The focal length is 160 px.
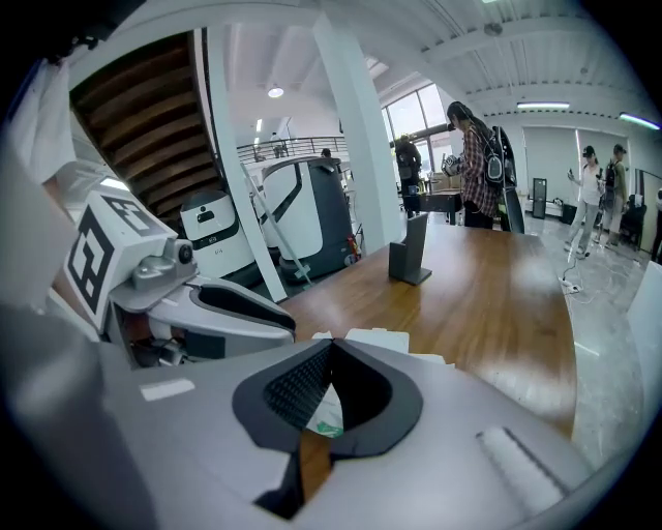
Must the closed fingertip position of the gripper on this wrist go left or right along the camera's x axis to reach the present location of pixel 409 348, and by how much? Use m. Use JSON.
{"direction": "right", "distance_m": 0.128}

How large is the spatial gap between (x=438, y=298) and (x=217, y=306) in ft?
1.228

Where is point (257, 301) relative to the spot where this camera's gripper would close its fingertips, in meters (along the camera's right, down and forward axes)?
(-0.066, -0.016, 0.034)

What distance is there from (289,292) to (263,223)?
1106 millimetres

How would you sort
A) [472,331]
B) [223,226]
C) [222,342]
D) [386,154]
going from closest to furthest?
[222,342] → [472,331] → [386,154] → [223,226]

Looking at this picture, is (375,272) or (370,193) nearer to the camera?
(375,272)

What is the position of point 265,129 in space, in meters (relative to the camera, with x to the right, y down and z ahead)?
(-2.436, -4.850, 4.392)

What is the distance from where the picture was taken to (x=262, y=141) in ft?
15.645

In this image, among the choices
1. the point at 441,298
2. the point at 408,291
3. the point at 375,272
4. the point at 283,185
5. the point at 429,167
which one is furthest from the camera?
the point at 429,167

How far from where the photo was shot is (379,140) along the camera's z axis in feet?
2.819

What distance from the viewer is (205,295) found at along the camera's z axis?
118mm

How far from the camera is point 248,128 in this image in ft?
13.342

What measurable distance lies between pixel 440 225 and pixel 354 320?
2.456 feet

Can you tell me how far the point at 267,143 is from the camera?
4.725m

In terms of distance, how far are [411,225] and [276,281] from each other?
93.4 cm

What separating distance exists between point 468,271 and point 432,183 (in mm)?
1683

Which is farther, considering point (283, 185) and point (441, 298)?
point (283, 185)

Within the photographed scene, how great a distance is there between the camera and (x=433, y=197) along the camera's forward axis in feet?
3.676

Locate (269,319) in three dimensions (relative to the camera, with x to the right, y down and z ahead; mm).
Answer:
(-61, 54, 140)

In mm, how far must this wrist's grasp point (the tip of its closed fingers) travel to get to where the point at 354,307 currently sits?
242

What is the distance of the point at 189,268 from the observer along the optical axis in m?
0.115

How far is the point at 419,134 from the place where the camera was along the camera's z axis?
436.7 centimetres

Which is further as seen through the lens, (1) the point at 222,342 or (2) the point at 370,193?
(2) the point at 370,193

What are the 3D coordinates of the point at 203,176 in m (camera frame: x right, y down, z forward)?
(-1.811, -1.218, 1.650)

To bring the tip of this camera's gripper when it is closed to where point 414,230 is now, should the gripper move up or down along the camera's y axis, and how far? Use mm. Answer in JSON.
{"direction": "up", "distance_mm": 127}

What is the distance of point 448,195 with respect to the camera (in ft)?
3.293

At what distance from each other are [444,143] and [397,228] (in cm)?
579.8
